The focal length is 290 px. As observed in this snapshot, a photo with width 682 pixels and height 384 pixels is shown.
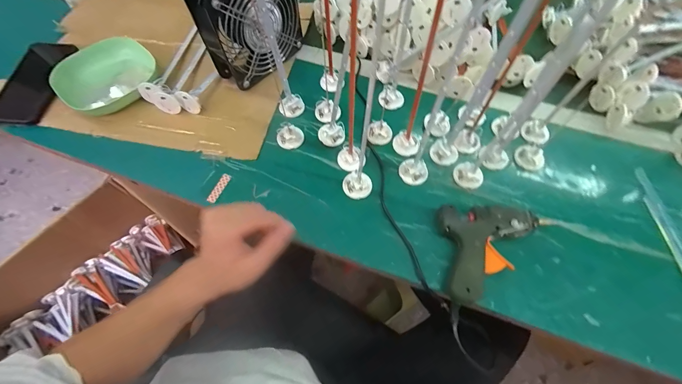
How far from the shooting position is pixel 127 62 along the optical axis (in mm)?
512

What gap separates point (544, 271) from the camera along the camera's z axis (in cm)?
34.9

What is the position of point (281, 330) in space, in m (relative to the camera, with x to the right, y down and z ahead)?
(-0.121, 0.281, 0.601)

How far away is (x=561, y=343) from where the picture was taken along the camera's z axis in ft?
3.224

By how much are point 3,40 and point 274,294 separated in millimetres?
911

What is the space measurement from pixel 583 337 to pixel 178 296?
1.445 ft

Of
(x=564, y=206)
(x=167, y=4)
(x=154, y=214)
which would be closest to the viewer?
(x=564, y=206)

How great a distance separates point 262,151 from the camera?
42.9cm

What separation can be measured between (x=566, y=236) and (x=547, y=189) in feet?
0.217

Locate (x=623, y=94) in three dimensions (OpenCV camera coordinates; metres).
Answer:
(0.419, -0.144, 0.437)

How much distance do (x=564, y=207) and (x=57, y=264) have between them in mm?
1266

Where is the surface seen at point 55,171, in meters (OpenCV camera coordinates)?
(-1.308, -0.095, 1.351)

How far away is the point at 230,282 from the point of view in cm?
31.0

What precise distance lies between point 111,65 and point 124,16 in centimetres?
15.3

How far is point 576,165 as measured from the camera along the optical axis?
16.19 inches

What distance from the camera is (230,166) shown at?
0.420 m

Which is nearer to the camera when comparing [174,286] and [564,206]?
[174,286]

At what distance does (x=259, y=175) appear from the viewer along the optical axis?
0.412 metres

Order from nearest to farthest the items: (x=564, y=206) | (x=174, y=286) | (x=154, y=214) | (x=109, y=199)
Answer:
(x=174, y=286) < (x=564, y=206) < (x=109, y=199) < (x=154, y=214)

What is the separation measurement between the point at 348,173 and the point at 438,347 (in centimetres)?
35.8

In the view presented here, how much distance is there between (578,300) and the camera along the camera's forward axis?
33.4 centimetres

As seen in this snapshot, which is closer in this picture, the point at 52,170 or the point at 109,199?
the point at 109,199

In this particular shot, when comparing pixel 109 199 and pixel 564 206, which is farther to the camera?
pixel 109 199
